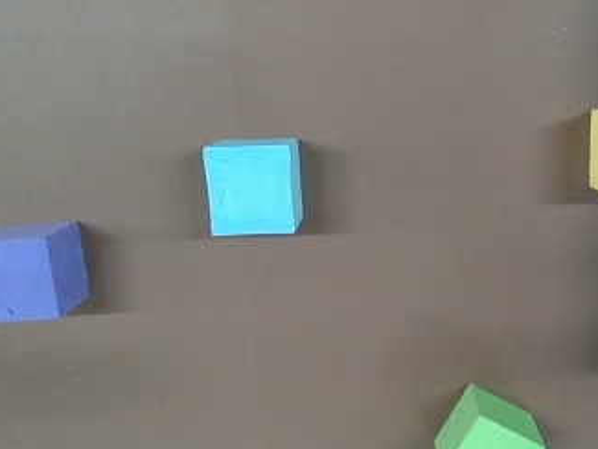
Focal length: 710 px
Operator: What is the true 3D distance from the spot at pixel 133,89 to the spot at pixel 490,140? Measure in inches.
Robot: 10.7
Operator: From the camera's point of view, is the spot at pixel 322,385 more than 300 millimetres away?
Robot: Yes.
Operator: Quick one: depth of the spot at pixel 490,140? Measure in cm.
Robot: 53.4
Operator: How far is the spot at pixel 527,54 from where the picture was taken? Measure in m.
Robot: 0.518
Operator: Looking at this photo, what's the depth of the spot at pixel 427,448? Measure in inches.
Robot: 23.3
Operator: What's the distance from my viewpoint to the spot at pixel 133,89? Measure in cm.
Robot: 56.1
